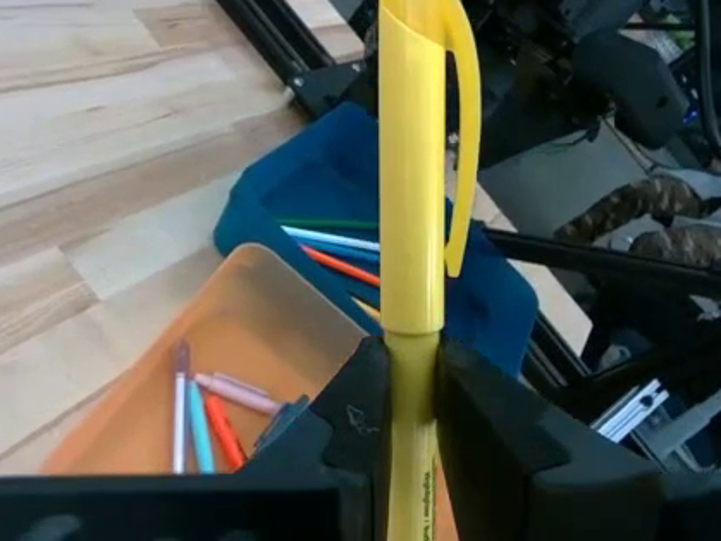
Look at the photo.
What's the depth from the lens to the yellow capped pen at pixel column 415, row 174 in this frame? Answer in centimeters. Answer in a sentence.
From the lens, the yellow capped pen at pixel column 415, row 174 is about 9.2cm away.
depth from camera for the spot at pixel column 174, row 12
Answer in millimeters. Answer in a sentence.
The spot at pixel column 174, row 12 lies at roughly 513mm from the camera.
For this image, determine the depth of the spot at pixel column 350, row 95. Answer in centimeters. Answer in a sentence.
From where the picture was taken, the spot at pixel column 350, row 95 is about 53.6cm away.
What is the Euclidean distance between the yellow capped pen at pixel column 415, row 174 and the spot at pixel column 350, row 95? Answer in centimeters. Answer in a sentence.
The distance separating the yellow capped pen at pixel column 415, row 174 and the spot at pixel column 350, row 95 is roughly 46.9cm.
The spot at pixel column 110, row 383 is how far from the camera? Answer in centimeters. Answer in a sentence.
From the viewpoint of this photo, the spot at pixel column 110, row 383 is 31.6cm away.
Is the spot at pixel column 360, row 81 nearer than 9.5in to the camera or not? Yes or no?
No.
